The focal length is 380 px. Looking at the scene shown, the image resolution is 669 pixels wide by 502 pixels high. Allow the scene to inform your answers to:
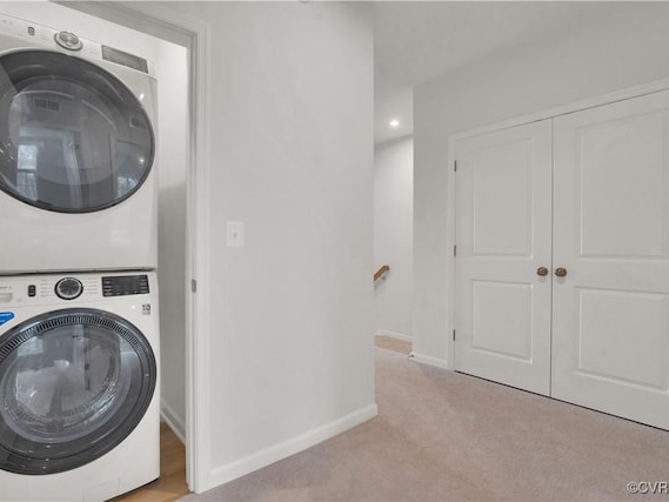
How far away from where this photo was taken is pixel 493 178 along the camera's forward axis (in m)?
2.92

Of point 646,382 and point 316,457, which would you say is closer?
point 316,457

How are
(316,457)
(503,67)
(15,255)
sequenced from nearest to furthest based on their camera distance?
(15,255) < (316,457) < (503,67)

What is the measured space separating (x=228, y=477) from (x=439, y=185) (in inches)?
104

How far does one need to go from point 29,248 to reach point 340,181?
141 centimetres

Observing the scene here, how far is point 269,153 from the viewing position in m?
1.77

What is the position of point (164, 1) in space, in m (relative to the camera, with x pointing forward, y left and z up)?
(1.42, 0.65, 0.95)

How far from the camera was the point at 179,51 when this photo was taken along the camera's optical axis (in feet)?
6.96

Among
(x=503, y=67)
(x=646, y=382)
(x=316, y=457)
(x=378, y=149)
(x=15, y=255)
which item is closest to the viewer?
(x=15, y=255)

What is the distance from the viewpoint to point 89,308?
4.47ft

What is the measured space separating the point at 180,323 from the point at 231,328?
57 cm

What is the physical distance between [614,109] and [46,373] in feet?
10.4

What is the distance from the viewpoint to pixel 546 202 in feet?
8.64

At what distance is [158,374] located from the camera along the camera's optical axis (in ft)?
5.07

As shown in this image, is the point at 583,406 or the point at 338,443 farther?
the point at 583,406

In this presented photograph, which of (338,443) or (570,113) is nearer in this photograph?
(338,443)

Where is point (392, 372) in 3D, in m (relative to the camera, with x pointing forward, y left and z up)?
(3.14, -0.47, -1.01)

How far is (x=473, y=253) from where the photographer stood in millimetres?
3051

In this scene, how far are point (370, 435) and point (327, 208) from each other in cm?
124

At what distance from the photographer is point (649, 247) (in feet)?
7.30

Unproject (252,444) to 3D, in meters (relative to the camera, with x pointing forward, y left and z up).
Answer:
(1.70, 0.38, -0.88)

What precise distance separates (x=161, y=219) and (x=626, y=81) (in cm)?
294

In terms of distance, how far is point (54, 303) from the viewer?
1302 millimetres
